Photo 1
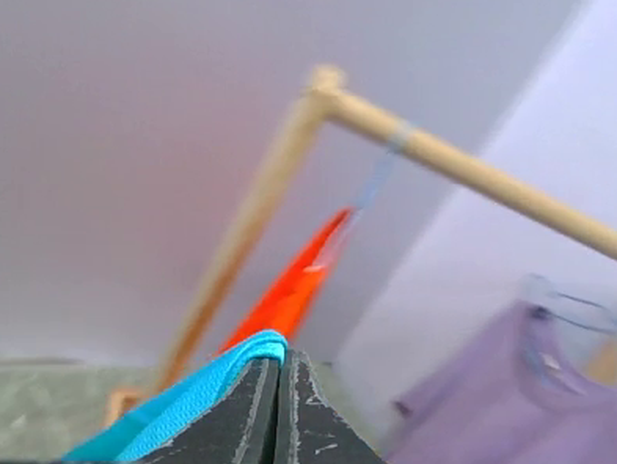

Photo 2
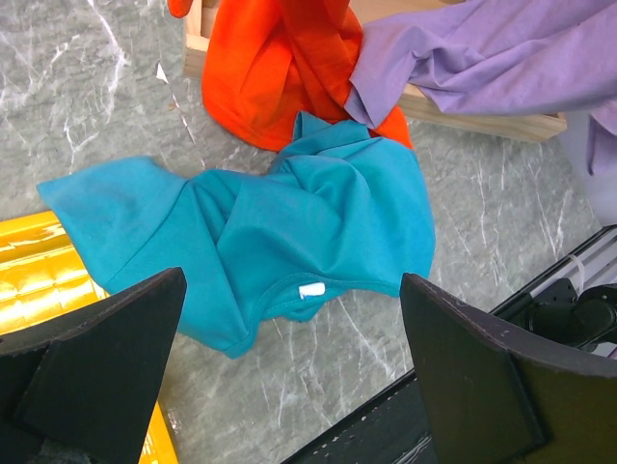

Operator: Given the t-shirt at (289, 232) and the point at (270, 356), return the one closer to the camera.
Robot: Between the t-shirt at (289, 232) and the point at (270, 356), the one closer to the camera is the t-shirt at (289, 232).
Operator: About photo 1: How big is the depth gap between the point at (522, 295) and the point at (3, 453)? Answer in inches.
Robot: The point at (522, 295) is farther from the camera than the point at (3, 453) by 9.4 in.
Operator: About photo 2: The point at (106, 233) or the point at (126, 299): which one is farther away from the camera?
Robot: For the point at (106, 233) versus the point at (126, 299), the deeper object is the point at (106, 233).
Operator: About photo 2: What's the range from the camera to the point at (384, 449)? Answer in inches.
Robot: Judging by eye, the point at (384, 449) is 16.0 in from the camera.
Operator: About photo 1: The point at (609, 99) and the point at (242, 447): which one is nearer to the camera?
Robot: Of the point at (242, 447) and the point at (609, 99), the one nearer the lens is the point at (242, 447).
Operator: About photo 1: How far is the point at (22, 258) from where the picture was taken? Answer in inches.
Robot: The estimated depth of the point at (22, 258) from the camera is 30.6 in.
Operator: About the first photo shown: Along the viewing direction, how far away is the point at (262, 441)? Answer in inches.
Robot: From where the picture was taken, the point at (262, 441) is about 3.5 in away.
